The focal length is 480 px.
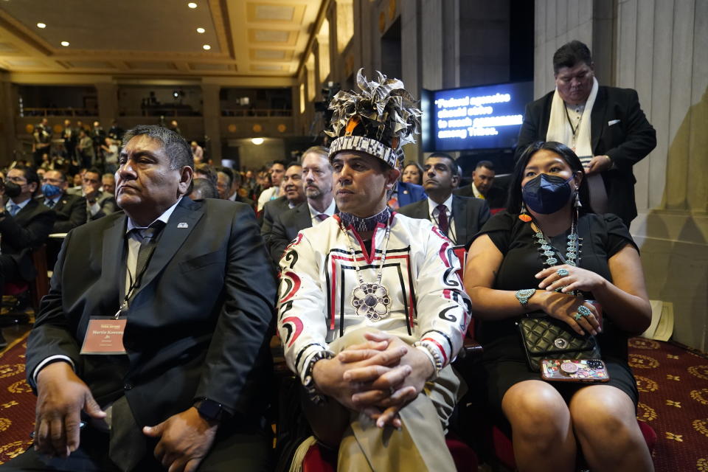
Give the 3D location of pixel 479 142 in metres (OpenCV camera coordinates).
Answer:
(1.63, -1.21, 6.18)

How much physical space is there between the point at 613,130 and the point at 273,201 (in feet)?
8.64

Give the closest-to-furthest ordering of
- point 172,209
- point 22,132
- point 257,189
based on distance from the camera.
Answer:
point 172,209
point 257,189
point 22,132

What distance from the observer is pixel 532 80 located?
5781 millimetres

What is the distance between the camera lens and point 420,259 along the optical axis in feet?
5.15

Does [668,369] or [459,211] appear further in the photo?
[459,211]

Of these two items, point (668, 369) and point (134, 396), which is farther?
point (668, 369)

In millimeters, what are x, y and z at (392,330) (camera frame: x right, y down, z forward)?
(121, 294, 1495)

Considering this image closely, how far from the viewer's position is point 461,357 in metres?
1.57

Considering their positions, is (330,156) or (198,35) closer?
(330,156)

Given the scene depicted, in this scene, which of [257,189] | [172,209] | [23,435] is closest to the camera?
[172,209]

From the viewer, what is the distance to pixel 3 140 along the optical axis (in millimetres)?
21969

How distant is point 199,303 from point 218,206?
1.20ft

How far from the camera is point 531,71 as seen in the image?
692 cm

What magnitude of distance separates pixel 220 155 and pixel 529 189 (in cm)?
2364

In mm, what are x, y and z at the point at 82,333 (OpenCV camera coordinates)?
(-861, 310, 1514)

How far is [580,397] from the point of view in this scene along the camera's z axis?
1.44 m

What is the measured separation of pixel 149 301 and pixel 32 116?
26680 mm

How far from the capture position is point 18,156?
21.8 metres

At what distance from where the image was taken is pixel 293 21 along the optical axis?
16.6 meters

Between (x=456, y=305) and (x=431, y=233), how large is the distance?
0.31m

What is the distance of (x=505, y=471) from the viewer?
1.62 meters

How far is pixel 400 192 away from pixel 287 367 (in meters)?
3.55
